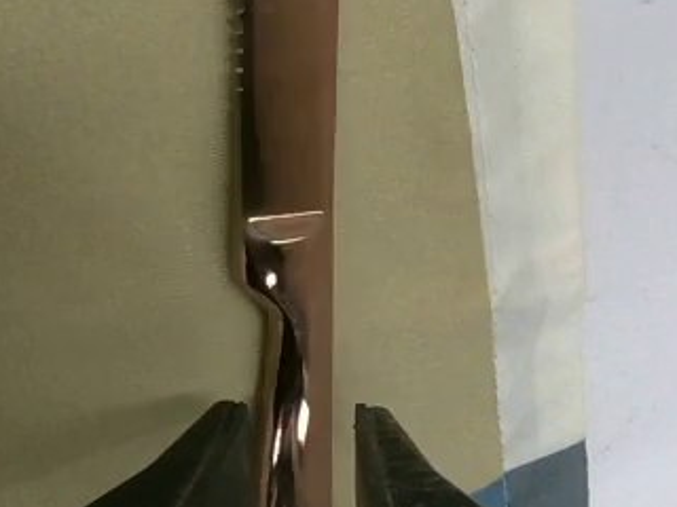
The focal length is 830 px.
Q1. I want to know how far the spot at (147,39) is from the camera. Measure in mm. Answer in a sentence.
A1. Seen from the camera, the spot at (147,39) lies at a depth of 135 mm.

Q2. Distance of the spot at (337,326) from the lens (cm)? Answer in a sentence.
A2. Measured from the camera, the spot at (337,326) is 16.2 cm away.

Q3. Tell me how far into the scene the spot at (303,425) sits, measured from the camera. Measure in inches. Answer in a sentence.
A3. In camera coordinates, the spot at (303,425) has a depth of 6.5 in.

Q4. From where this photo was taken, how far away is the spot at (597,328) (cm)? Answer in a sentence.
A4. The spot at (597,328) appears at a camera distance of 19.1 cm.

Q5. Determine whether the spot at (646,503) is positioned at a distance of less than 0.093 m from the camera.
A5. no

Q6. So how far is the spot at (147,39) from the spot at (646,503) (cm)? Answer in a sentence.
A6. The Euclidean distance from the spot at (147,39) to the spot at (646,503) measures 17.2 cm.

